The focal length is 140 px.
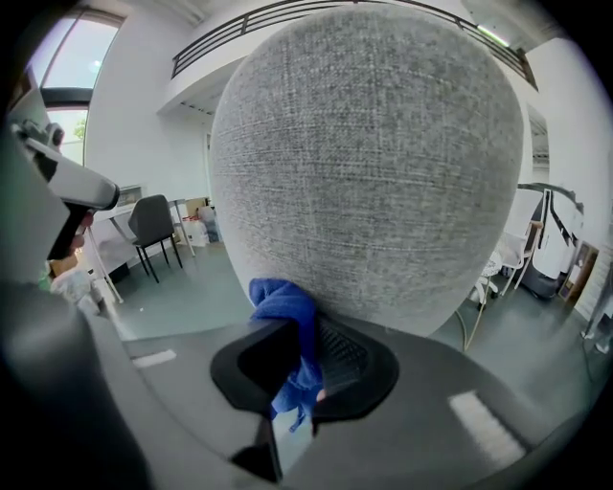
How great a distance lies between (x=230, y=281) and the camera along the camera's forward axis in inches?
46.17

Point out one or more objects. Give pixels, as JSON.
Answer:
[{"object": "blue cloth", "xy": [286, 311]}]

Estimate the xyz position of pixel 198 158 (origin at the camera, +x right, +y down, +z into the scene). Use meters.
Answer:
(-2.372, -1.828, 2.407)

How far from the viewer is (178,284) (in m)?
1.051

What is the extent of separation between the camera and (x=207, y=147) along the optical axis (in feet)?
8.375

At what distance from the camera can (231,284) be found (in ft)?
3.723

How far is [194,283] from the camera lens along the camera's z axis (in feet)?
3.603

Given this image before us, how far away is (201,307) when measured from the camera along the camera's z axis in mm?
847

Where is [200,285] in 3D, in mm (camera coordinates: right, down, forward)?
(-957, 377, 1079)

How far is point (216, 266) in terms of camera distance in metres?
1.433

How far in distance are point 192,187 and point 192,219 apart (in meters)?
1.055

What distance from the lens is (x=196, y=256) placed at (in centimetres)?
167.3
